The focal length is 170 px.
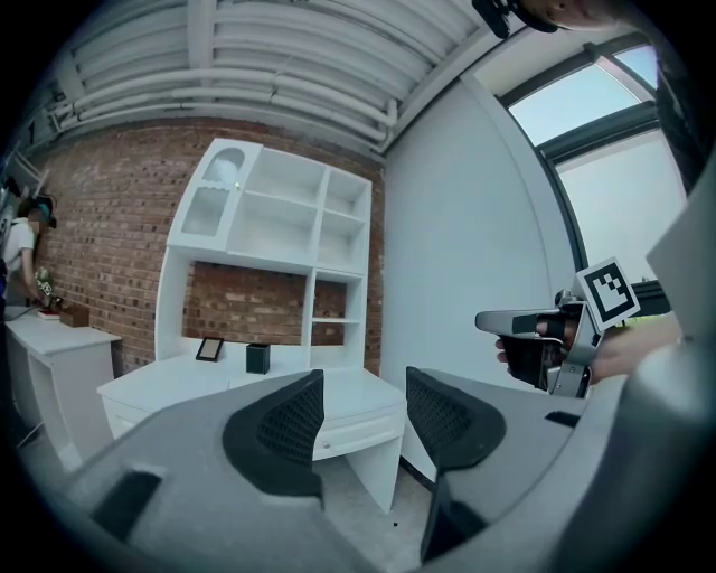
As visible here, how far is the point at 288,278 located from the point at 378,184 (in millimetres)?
1185

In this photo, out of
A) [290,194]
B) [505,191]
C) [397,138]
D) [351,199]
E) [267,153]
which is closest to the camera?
[505,191]

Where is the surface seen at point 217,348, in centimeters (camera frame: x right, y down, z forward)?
(-72.4, 31.2, 67.4)

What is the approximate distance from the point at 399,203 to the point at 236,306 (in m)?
1.343

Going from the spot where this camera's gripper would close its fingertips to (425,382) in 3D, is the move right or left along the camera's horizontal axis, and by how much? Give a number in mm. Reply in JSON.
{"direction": "right", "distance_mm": 30}

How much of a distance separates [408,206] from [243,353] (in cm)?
140.8

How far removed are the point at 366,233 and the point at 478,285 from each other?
0.645m

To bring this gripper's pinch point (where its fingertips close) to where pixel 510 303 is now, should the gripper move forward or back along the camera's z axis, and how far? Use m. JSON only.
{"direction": "forward", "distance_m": 0.416}

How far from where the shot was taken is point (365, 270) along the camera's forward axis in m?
0.917

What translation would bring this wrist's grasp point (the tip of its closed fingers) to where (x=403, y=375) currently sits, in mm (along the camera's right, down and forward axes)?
(256, 508, 872)

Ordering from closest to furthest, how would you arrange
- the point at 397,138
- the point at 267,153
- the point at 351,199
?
the point at 267,153 < the point at 351,199 < the point at 397,138

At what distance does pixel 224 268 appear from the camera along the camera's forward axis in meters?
0.837

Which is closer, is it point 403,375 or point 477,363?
point 477,363

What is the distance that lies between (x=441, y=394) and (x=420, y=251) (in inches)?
40.44

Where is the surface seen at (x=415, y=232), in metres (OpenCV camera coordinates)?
(0.356, -0.359, 1.055)

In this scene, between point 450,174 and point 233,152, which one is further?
point 450,174

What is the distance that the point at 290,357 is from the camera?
0.876 meters

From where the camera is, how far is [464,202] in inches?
29.26

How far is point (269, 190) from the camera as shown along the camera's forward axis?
905mm

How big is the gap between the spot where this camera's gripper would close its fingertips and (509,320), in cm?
16.7

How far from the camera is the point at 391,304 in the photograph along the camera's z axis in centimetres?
119.8

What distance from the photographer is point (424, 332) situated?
89.7cm

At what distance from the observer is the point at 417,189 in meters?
1.068

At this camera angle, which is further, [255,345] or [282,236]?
[282,236]

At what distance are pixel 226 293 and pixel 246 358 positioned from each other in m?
0.459

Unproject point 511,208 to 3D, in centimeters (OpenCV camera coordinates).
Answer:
(62.9, -32.7, 53.2)

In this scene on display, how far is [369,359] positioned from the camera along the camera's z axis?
3.864ft
